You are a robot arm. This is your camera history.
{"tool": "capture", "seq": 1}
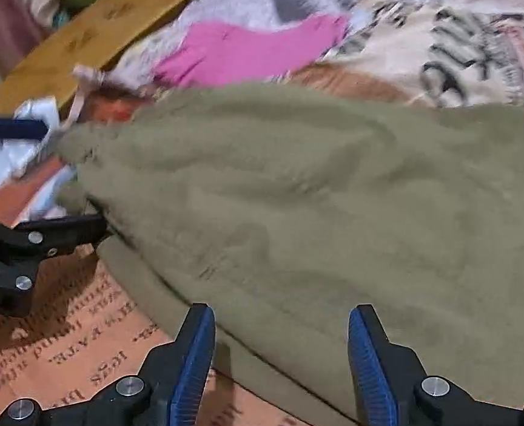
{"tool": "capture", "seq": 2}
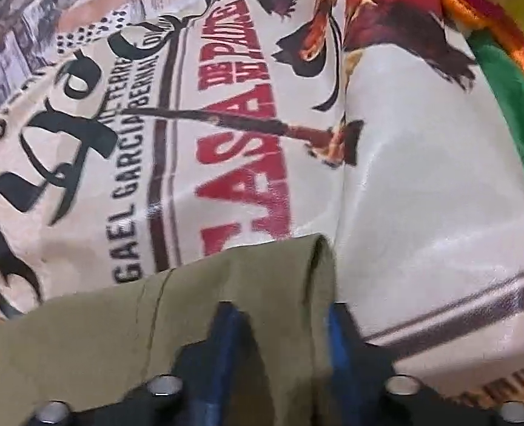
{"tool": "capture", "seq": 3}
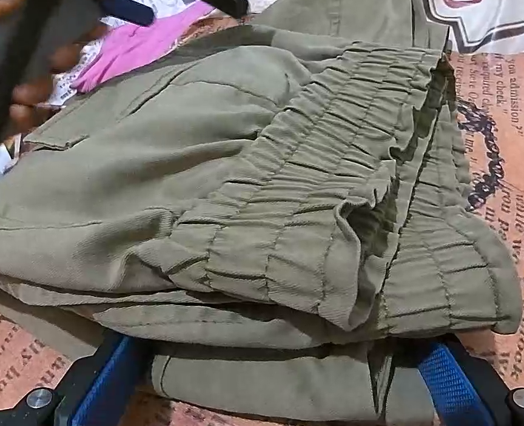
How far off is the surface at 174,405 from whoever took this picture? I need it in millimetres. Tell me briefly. 101 millimeters, roughly.
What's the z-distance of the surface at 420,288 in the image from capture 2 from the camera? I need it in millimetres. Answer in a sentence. The depth is 114 millimeters.
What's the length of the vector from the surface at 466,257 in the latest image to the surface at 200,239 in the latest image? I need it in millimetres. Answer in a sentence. That's roughly 71 millimeters.
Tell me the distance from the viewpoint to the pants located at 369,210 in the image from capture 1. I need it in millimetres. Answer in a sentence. Its depth is about 177 millimeters.
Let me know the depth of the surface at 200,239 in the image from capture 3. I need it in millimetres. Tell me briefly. Approximately 93 millimeters.
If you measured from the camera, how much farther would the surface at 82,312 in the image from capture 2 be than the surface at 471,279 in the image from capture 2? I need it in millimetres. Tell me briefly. 21 millimeters more distance.
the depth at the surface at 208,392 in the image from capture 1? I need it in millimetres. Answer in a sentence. I'd say 133 millimeters.
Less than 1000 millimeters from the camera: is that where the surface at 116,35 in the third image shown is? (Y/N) Y.
